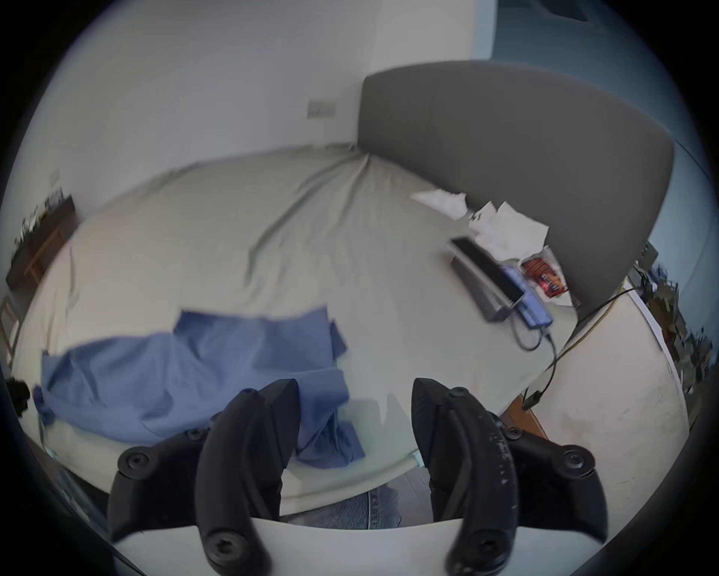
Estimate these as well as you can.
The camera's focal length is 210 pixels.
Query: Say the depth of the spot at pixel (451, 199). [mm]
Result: The depth is 590 millimeters.
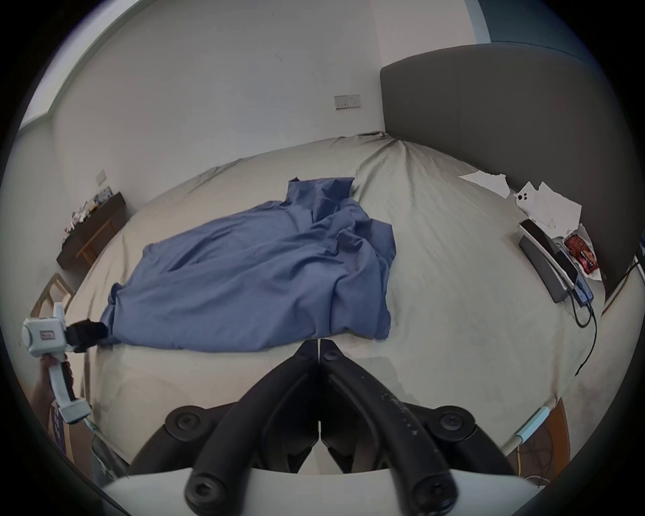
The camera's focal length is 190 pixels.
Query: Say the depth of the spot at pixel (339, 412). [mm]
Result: The depth is 69 millimeters.
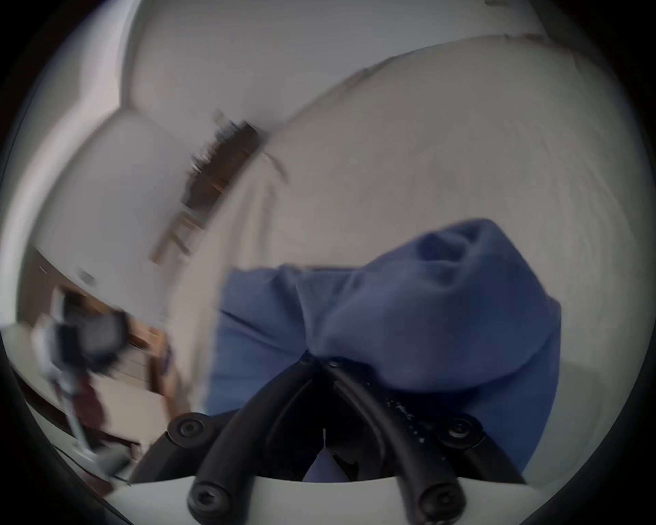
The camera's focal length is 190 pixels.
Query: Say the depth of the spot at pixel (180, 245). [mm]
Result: The depth is 1172 millimeters.
